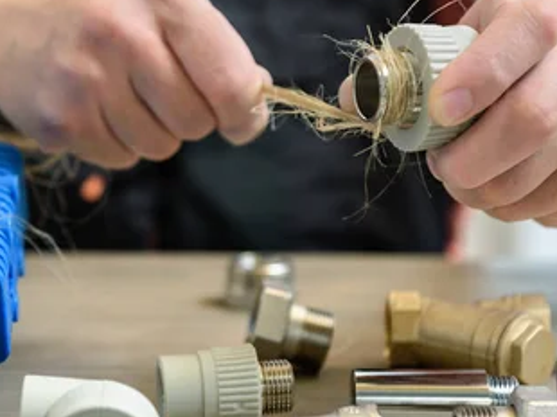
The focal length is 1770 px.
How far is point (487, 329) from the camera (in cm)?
65.5
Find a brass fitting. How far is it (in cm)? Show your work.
Pixel: (468, 338)
Opposite edges: (387, 322), (554, 354)
Apparent size = √((554 - 387)² + (354 - 322)²) = 170 px
Real size ≈ 6.3 cm
Depth = focal length · real size / apparent size = 1770 · 6.3 / 170 = 65.6 cm
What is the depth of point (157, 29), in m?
0.663
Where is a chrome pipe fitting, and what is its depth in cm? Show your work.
Pixel: (428, 394)
Opposite edges: (354, 398), (516, 387)
Apparent size = √((516 - 354)² + (398 - 387)²) = 162 px
Real size ≈ 5.6 cm
Depth = focal length · real size / apparent size = 1770 · 5.6 / 162 = 61.2 cm
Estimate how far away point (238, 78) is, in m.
0.657
